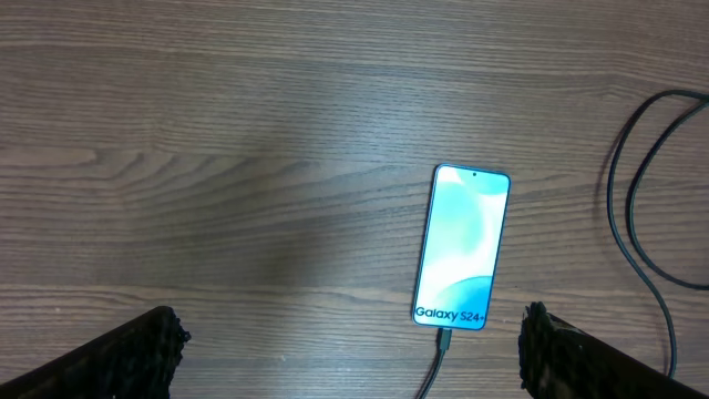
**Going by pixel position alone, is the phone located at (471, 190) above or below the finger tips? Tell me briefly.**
In the photo, the phone located at (471, 190) is above the finger tips.

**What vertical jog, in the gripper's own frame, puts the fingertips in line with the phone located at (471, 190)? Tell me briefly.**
Move the gripper 7.0 cm down.

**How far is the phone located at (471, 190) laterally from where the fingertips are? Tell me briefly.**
For the phone located at (471, 190): 11.0 cm to the right.

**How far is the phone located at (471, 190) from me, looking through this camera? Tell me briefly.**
Approximately 34.3 cm.

